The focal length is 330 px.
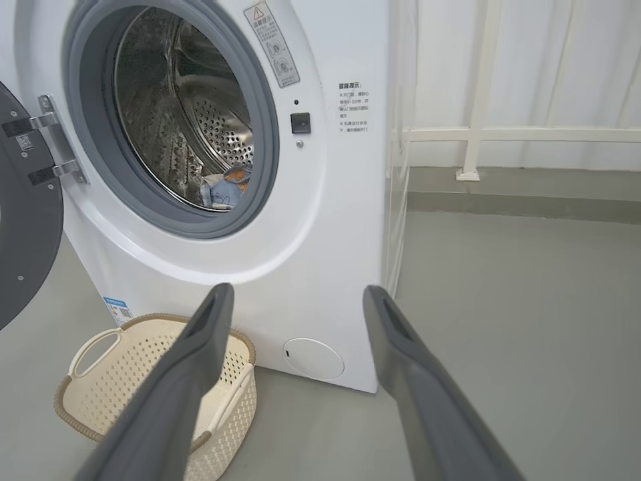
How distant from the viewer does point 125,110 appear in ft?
1.628

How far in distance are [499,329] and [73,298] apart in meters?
1.043

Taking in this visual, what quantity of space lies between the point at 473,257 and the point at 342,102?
28.32 inches

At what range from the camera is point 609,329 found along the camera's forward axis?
0.659 m

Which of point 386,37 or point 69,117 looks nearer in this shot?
point 386,37

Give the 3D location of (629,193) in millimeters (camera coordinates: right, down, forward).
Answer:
(902, -138, 1000)

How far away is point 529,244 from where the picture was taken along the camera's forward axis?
945 millimetres

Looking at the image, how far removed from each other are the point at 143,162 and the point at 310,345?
409 mm

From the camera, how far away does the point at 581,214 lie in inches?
40.81

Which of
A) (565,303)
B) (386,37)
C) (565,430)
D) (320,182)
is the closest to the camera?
(386,37)

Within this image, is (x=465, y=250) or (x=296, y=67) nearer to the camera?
(x=296, y=67)

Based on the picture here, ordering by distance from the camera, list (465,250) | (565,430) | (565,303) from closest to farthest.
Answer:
(565,430), (565,303), (465,250)

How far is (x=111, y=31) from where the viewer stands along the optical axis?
37.6 centimetres

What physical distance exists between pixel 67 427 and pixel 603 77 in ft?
4.932

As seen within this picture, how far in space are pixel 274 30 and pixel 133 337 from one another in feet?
1.778

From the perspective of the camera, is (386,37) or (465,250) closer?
(386,37)

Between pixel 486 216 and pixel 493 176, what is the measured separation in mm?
148

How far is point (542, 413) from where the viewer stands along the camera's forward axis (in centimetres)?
52.0

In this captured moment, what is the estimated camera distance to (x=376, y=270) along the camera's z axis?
0.409 m

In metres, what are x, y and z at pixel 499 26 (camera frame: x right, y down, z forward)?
(0.490, -0.585, 0.913)

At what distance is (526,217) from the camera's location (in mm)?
1079

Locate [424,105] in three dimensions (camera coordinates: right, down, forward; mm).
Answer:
(326, -426, 1054)

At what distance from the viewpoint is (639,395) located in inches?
20.99
